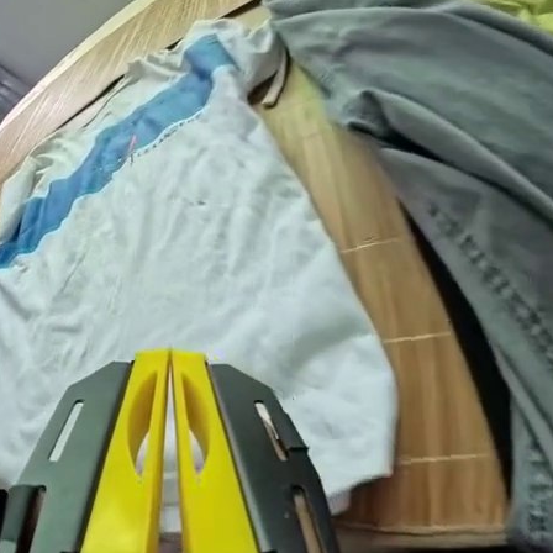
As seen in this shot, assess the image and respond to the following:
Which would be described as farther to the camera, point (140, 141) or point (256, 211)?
point (140, 141)

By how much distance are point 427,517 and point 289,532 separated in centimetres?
16.5

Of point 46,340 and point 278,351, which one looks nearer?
point 278,351

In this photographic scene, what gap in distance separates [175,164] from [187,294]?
19.4 cm

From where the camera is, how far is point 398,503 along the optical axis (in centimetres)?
17.6

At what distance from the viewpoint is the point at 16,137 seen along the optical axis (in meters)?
1.022

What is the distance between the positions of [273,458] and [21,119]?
5.481ft

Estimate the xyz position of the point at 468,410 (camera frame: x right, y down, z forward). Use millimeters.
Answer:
(122, 71, 190)

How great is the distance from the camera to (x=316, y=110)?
0.362 m

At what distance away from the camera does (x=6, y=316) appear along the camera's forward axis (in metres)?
0.428

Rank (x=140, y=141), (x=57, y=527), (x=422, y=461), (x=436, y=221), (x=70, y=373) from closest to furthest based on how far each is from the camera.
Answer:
(x=57, y=527) < (x=422, y=461) < (x=436, y=221) < (x=70, y=373) < (x=140, y=141)

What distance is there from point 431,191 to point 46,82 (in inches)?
70.18

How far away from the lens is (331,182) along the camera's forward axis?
0.310m

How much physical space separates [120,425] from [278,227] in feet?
0.796

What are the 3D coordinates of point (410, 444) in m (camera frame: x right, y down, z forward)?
(0.088, 0.096, 0.192)

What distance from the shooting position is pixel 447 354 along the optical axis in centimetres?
21.1

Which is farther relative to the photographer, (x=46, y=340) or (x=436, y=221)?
(x=46, y=340)

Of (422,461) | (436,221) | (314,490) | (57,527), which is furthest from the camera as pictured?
(436,221)

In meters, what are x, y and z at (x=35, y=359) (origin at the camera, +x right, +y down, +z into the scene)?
(-0.294, 0.091, 0.343)

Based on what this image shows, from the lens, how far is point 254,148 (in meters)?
0.359

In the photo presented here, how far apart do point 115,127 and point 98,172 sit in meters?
0.115

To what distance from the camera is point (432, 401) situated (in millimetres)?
200

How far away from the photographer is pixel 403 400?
0.208 m
